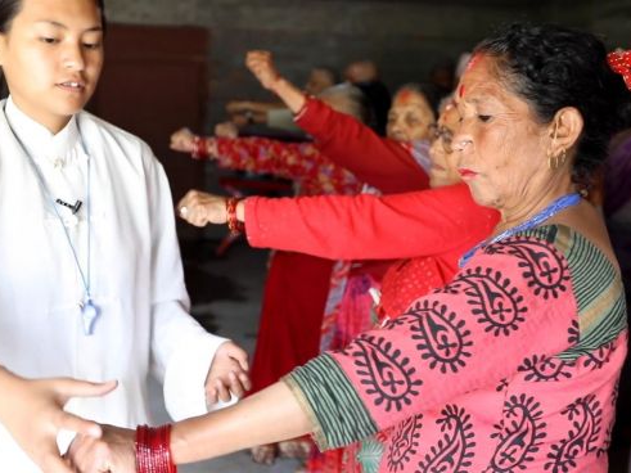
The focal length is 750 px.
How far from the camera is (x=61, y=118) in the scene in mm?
1300

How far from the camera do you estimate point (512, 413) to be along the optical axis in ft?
3.69

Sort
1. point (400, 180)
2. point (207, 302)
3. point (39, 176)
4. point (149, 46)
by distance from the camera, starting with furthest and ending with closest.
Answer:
point (149, 46), point (207, 302), point (400, 180), point (39, 176)

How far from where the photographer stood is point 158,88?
7.75 metres

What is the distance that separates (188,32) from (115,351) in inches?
270

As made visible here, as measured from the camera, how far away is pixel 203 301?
228 inches

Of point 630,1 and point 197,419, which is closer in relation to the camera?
point 197,419

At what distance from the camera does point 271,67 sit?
246 cm

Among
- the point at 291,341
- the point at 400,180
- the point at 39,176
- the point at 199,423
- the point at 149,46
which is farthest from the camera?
the point at 149,46

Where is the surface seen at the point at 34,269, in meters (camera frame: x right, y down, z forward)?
(-0.46, 0.05, 1.22)

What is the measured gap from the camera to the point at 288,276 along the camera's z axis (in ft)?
10.3

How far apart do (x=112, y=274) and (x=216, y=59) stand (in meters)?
6.90

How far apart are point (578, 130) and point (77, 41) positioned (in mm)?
822

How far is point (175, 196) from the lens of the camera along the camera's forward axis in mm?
8014

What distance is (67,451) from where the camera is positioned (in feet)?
3.29

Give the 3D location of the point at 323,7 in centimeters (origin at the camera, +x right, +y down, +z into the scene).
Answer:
(8, -246, 804)

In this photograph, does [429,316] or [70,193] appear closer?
[429,316]

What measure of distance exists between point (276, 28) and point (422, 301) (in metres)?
7.31

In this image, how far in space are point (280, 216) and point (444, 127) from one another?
1.70 ft

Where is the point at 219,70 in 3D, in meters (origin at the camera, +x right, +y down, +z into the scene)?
(-1.03, -1.77, 7.93)

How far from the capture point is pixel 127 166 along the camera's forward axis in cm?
141

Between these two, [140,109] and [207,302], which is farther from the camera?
[140,109]

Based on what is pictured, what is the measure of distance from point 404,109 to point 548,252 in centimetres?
183
